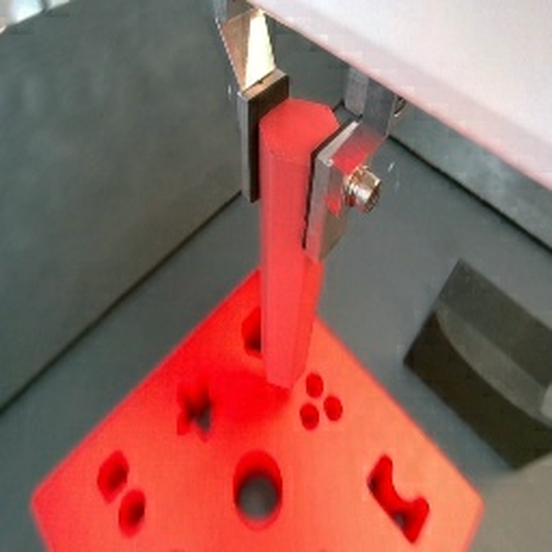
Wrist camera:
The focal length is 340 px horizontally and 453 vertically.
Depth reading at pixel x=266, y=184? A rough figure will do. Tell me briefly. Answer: Somewhere near 14 centimeters.
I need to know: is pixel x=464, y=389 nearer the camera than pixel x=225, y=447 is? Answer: No.
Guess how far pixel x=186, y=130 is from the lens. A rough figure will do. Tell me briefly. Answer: Roughly 39 centimeters from the viewpoint.
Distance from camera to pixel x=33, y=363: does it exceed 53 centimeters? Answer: No.
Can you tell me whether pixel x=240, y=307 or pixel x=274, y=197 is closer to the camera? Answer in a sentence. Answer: I'd say pixel x=274, y=197.
